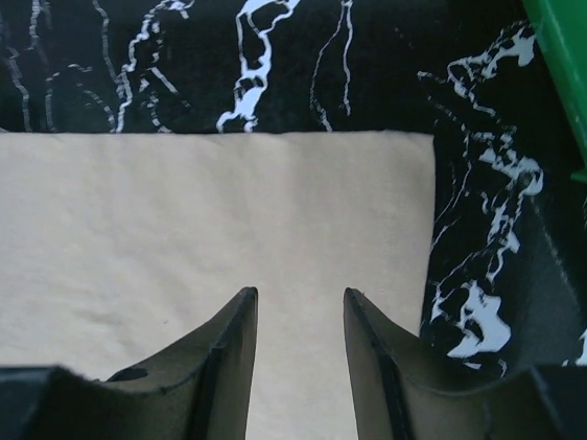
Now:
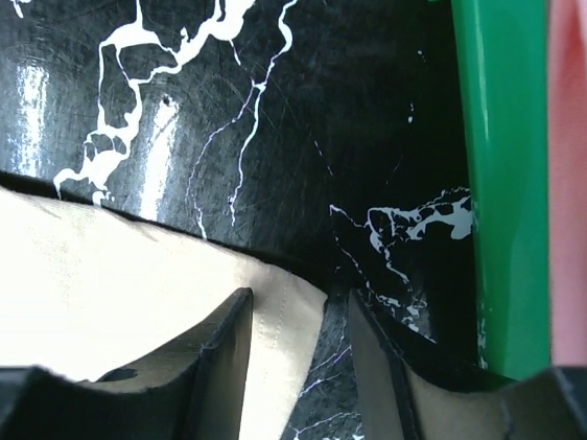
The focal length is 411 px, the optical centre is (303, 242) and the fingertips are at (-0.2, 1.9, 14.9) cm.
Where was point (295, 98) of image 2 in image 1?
[374, 3]
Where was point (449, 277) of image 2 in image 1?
[528, 98]
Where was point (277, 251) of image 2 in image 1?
[386, 122]
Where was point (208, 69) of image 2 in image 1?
[310, 5]
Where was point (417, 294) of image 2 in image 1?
[505, 122]
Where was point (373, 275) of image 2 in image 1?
[465, 118]
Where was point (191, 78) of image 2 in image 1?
[300, 16]
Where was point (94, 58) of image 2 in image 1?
[234, 27]
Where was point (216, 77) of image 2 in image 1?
[317, 9]
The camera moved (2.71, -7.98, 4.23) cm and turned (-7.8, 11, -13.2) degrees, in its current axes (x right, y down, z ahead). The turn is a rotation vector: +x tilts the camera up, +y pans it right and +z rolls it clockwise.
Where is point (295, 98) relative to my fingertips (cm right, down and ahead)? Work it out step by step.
Same point in image 1: (374, 3)
Lens distortion: small
Without the rotation = (374, 3) rotated by (7.8, -11, 13.2) degrees = (360, -54)
Shift in y = -54 − 98 = -152 px
Pixels from centre = -54 − 242 = -296 px
Depth = (focal length × move down − pixels from centre × move ahead) ÷ shift = (411 × (-7.98) − (-296) × 4.23) ÷ (-152) = (-3279.78 − (-1252.08)) ÷ (-152) = -2027.7 ÷ (-152) = 13.3 cm
Right of the camera = (x − centre x) × depth ÷ focal length = (295 − 303) × 13.3 ÷ 411 = -0.3 cm
Down from the camera = (y − centre y) × depth ÷ focal length = (98 − 242) × 13.3 ÷ 411 = -4.7 cm
Offset = (right, down, depth) − fingertips = (-0.3, -4.7, 13.3) − (-0.2, 1.9, 14.9) = (-0.1, -6.6, -1.6) cm
Is that point where the fingertips would close? no
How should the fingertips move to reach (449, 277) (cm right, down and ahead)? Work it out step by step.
Same point in image 1: (528, 98)
Lens distortion: small
Without the rotation = (528, 98) rotated by (7.8, -11, 13.2) degrees = (474, 94)
Shift in y = 94 − 277 = -183 px
Pixels from centre = 94 − 242 = -148 px
Depth = (focal length × move down − pixels from centre × move ahead) ÷ shift = (411 × (-7.98) − (-148) × 4.23) ÷ (-183) = (-3279.78 − (-626.04)) ÷ (-183) = -2653.74 ÷ (-183) = 14.5 cm
Right of the camera = (x − centre x) × depth ÷ focal length = (449 − 303) × 14.5 ÷ 411 = 5.2 cm
Down from the camera = (y − centre y) × depth ÷ focal length = (277 − 242) × 14.5 ÷ 411 = 1.2 cm
Offset = (right, down, depth) − fingertips = (5.2, 1.2, 14.5) − (-0.2, 1.9, 14.9) = (5.4, -0.7, -0.4) cm
Is that point where the fingertips would close? no
